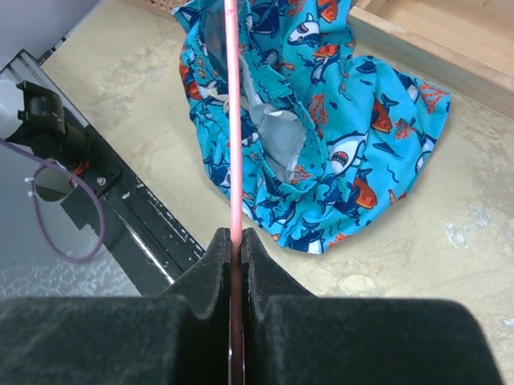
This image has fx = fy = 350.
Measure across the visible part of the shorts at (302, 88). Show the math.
Physical span: about 31.0 cm
Edge pixels: (211, 180), (354, 37)
Apparent span = sqrt((354 - 211)^2 + (180 - 37)^2) = 202 px
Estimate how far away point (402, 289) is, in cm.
42.9
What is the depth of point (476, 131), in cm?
45.6
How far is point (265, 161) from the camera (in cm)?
47.6
